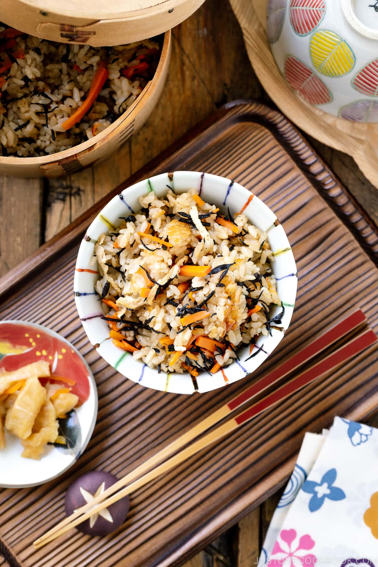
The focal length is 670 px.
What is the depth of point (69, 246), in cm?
40.5
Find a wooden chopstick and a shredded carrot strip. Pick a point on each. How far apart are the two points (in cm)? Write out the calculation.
Wooden chopstick: at (230, 406), depth ~ 38.1 cm
Shredded carrot strip: at (90, 97), depth ~ 37.3 cm
Gap across the image ~ 19.2 cm
Depth gap = 38.1 - 37.3 = 0.8 cm
Distance = sqrt(gap across the image**2 + depth gap**2) = sqrt(19.2**2 + 0.8**2) = 19.2 cm
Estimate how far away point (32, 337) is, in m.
0.387
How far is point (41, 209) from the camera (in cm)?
43.2
